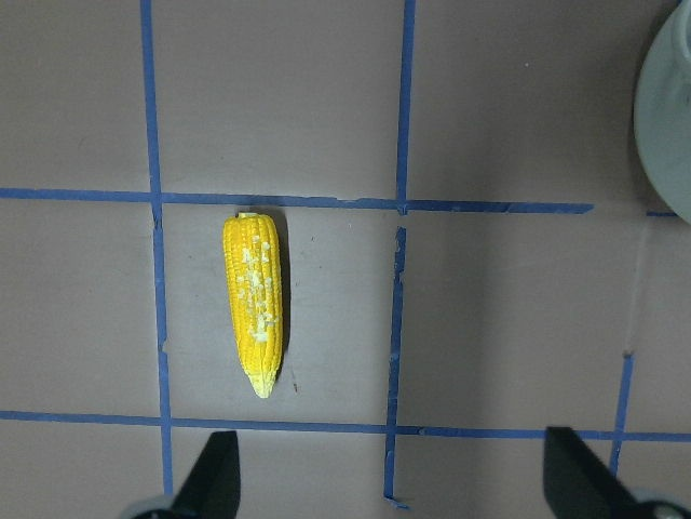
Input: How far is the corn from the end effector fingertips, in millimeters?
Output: Something like 311 mm.
